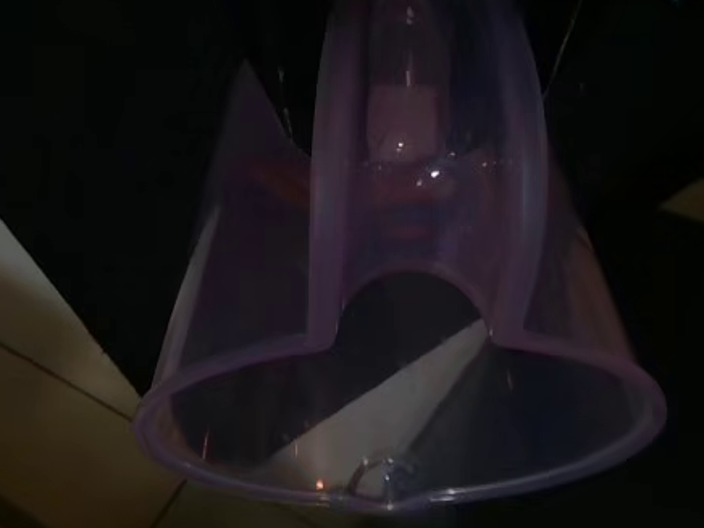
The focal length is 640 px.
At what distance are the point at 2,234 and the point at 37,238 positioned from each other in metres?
0.037

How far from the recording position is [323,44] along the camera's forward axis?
2.70 inches

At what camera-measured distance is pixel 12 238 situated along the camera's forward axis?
67.3 centimetres

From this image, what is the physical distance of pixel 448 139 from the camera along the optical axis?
0.248ft

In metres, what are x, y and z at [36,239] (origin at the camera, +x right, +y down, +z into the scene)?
(-0.331, -0.026, 0.667)

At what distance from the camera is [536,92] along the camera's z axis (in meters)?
0.070

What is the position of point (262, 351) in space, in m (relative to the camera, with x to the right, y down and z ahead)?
(-0.011, 0.011, 0.081)

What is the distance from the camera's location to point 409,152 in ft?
0.252

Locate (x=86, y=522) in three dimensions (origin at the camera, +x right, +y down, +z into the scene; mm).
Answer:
(-326, 316, 792)

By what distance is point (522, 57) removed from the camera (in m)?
0.070

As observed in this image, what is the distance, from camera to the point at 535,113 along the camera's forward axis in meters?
0.069

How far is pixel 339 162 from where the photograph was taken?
0.070m

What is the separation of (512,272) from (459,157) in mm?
15

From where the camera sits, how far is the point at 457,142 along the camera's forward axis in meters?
0.075
